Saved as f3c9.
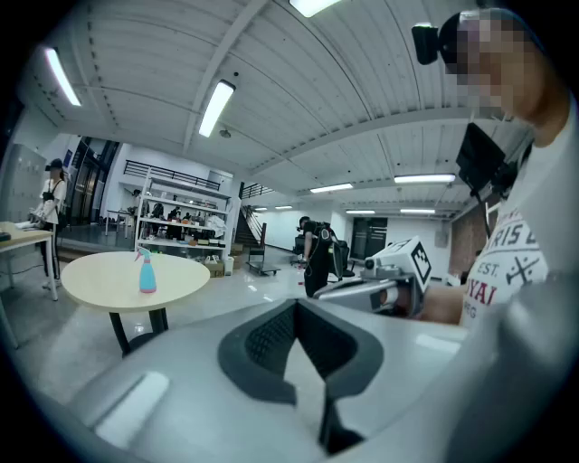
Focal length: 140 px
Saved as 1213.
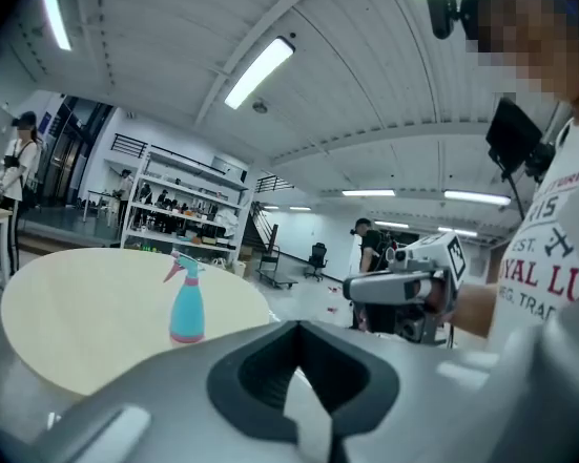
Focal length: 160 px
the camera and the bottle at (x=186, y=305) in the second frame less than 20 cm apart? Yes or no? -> no
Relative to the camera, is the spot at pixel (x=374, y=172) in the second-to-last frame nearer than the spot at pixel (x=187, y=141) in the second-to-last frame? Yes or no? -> no
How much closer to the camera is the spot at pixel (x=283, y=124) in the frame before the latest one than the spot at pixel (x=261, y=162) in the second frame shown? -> 175 cm
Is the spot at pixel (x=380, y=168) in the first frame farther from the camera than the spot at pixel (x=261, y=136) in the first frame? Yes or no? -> yes
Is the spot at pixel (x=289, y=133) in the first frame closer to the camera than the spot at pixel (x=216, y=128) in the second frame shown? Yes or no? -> yes
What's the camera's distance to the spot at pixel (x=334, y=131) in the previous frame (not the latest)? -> 194 cm
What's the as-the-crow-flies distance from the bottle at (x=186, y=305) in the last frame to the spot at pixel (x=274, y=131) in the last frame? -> 314 cm
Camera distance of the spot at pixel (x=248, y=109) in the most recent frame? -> 222 cm
